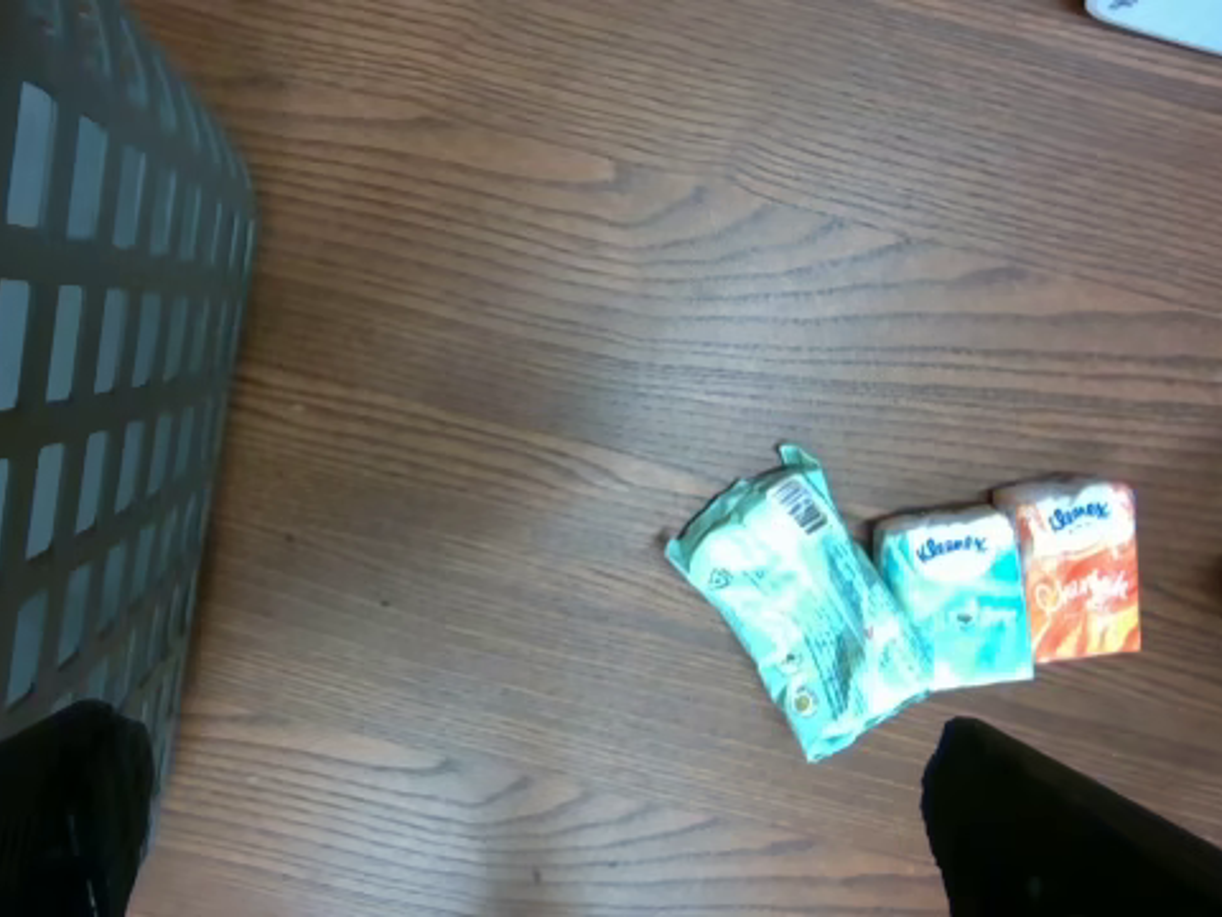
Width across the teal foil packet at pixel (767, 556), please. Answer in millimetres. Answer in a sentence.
The real-world width of the teal foil packet at pixel (767, 556) is close to 64 mm.
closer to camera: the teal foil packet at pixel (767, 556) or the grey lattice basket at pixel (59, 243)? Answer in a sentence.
Of the teal foil packet at pixel (767, 556) and the grey lattice basket at pixel (59, 243), the camera is closer to the grey lattice basket.
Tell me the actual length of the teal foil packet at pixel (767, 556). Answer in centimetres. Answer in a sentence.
At full length, the teal foil packet at pixel (767, 556) measures close to 11.6 cm.
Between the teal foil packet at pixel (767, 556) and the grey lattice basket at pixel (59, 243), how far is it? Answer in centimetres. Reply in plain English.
Straight-line distance, the grey lattice basket at pixel (59, 243) to the teal foil packet at pixel (767, 556): 28.7 cm.
